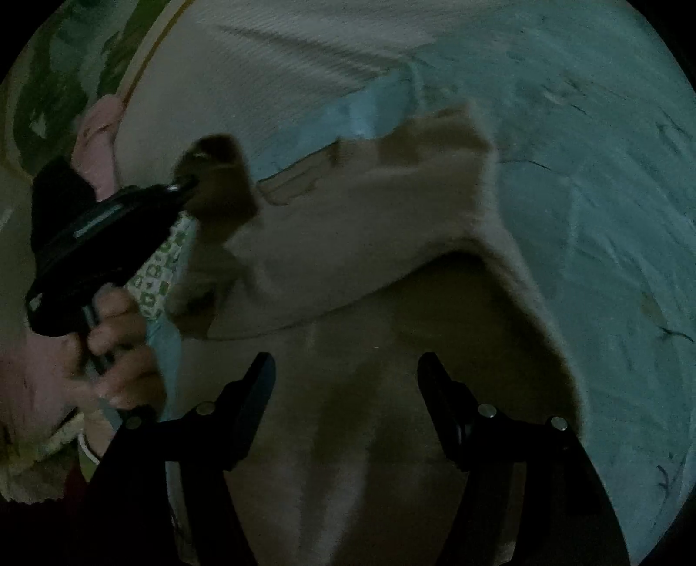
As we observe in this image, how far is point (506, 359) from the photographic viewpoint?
0.386 feet

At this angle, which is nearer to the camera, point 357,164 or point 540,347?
point 540,347

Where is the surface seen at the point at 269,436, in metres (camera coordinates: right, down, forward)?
(-0.065, 0.125, 0.194)

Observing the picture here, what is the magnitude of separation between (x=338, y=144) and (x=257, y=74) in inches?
10.23

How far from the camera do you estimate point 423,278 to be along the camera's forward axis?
0.589 ft

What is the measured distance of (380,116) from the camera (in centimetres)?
32.8

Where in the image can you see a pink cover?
(100, 126)

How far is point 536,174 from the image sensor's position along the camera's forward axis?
0.15m

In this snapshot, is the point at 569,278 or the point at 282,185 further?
the point at 282,185

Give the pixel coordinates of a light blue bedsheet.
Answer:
(609, 196)

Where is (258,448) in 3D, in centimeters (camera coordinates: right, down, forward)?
(-7.6, 13.8, 19.3)

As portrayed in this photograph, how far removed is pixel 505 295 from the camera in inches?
5.17

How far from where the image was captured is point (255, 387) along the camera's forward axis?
0.09 metres

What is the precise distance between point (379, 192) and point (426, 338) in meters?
0.15

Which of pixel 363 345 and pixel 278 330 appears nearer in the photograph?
pixel 363 345

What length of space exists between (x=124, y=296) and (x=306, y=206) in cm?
22.9

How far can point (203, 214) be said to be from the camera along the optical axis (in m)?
0.24

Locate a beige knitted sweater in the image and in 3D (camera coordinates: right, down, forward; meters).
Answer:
[357, 243], at (0.009, -0.038, 0.226)

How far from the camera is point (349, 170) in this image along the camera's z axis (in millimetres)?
299

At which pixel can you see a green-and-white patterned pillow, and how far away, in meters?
(160, 265), 0.573 meters

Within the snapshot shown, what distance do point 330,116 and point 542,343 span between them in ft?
1.51
